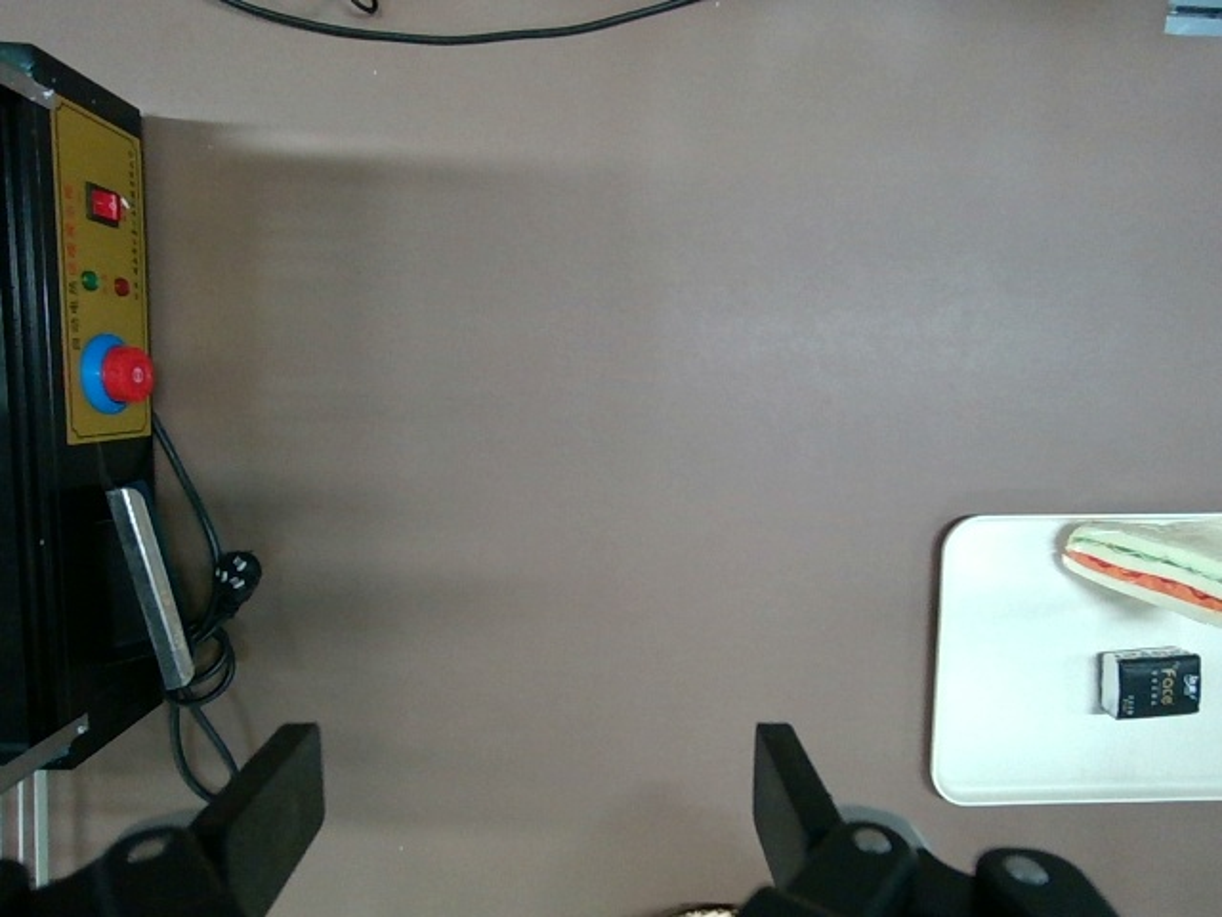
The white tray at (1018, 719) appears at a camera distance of 63.3 centimeters.
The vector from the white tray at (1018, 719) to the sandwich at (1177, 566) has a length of 18.9 centimeters.
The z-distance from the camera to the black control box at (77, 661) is 47.6 centimeters.
